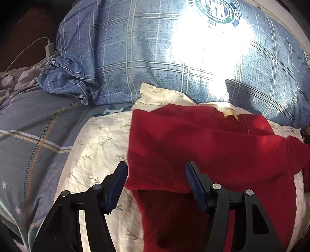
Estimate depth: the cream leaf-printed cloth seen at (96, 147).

208 mm

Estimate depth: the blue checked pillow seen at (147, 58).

268 mm

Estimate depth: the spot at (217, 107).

270 mm

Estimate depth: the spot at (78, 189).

148 mm

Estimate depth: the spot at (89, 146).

215 mm

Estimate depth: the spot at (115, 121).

257 mm

